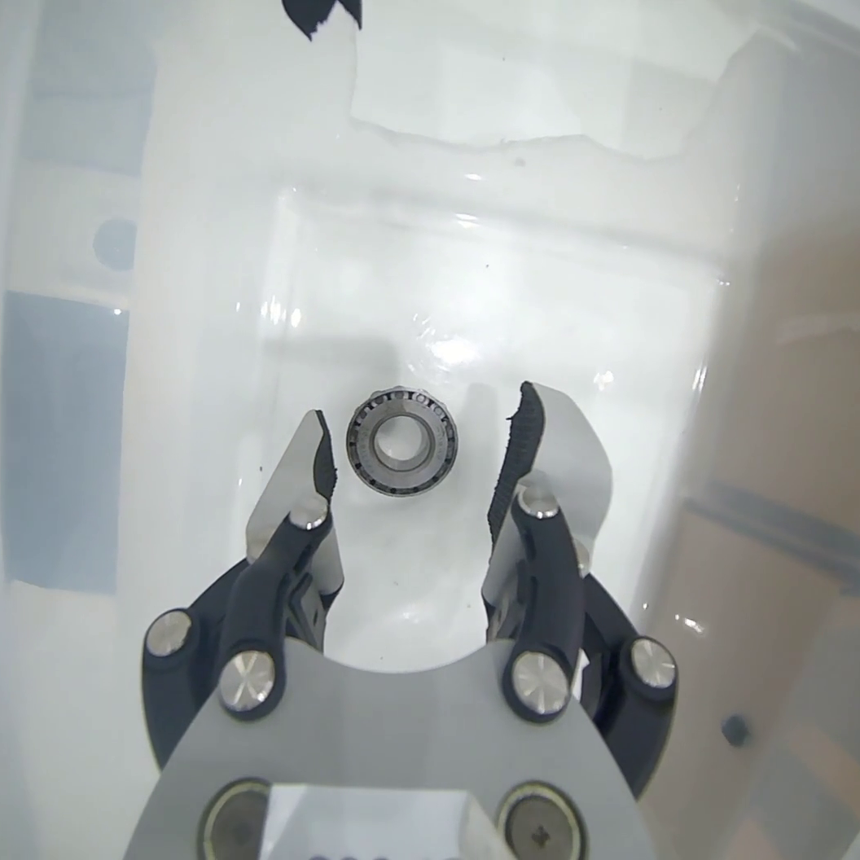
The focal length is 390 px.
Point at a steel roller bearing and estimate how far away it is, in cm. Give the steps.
Pixel: (402, 442)
Opposite edges: (346, 441), (456, 441)
Apparent span = 456 - 346 = 110 px
Real span ≈ 3.7 cm
Depth = focal length * real span / apparent span = 390 * 3.7 / 110 = 13.1 cm
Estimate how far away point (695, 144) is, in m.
0.134
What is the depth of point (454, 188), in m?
0.136
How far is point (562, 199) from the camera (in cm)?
13.7
